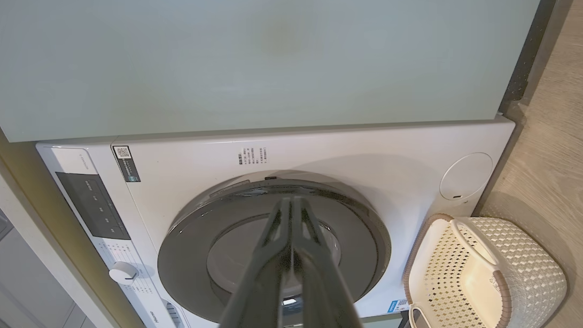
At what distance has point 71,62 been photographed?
1.039 feet

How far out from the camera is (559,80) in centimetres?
40.9

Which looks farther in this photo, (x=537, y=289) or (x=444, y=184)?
(x=444, y=184)

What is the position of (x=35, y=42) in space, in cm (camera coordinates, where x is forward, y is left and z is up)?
(29.9, 30.4, 14.5)

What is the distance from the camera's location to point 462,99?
0.419m

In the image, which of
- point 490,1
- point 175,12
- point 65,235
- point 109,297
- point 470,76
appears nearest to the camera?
point 175,12

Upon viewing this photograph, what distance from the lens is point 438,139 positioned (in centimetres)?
45.1

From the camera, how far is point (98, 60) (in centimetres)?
32.1

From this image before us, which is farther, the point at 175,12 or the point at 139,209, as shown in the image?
the point at 139,209

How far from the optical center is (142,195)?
0.427 m

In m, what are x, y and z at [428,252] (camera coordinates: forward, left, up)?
(0.586, -0.316, -0.206)

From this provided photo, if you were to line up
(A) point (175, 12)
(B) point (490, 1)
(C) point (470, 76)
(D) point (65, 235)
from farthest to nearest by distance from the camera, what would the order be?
1. (D) point (65, 235)
2. (C) point (470, 76)
3. (B) point (490, 1)
4. (A) point (175, 12)

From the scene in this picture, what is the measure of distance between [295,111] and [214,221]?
232 mm

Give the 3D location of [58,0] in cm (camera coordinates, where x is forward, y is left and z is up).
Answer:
(28.4, 26.2, 18.4)

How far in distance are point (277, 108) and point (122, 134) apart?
9.08 inches

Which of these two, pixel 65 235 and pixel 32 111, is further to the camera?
pixel 65 235

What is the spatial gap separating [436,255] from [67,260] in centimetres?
76.0

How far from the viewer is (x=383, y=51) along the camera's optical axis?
1.206 feet

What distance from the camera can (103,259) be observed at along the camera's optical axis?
50.9cm

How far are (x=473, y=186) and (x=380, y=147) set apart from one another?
0.249m

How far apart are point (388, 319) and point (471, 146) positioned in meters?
0.596

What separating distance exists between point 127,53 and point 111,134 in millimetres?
119

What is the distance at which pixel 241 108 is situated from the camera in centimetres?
38.1
